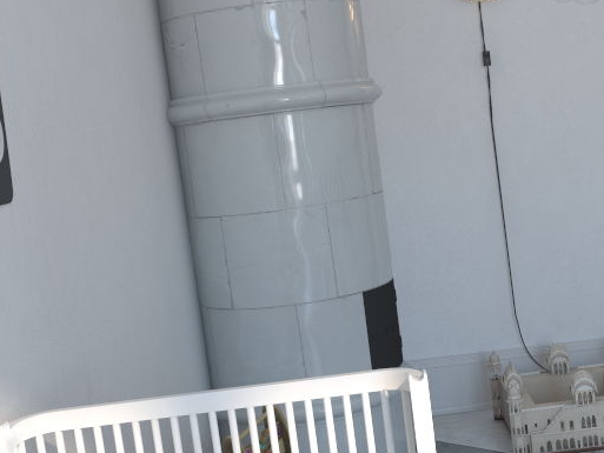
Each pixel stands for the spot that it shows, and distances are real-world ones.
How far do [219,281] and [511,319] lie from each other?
4.14 ft

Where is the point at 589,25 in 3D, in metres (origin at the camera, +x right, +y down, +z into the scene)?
(1.11, -0.78, 3.99)

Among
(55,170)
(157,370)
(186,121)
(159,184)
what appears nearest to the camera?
(55,170)

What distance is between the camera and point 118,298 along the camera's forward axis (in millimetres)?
2589

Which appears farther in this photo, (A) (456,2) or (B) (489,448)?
(A) (456,2)

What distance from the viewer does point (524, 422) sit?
3477 mm

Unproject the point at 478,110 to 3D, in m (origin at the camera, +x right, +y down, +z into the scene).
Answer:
(0.69, -0.45, 4.04)

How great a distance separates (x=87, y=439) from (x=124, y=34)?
4.36 feet

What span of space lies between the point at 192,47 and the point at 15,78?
149 cm

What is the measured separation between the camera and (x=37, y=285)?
78.1 inches

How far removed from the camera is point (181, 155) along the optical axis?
3633 millimetres

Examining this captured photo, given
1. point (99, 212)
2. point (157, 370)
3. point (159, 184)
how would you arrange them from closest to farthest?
1. point (99, 212)
2. point (157, 370)
3. point (159, 184)

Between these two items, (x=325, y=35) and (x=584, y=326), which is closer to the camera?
(x=325, y=35)

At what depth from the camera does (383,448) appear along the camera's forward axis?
358 cm

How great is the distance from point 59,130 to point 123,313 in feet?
1.80

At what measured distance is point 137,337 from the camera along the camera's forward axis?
274 centimetres

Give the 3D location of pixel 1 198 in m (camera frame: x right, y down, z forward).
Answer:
(-0.51, -0.05, 1.85)

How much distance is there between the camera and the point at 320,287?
347 centimetres

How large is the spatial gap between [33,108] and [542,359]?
261 centimetres

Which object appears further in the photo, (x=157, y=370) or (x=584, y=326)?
(x=584, y=326)

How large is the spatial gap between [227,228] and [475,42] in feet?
4.17

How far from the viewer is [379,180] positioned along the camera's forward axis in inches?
145

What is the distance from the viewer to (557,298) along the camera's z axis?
4.10 metres
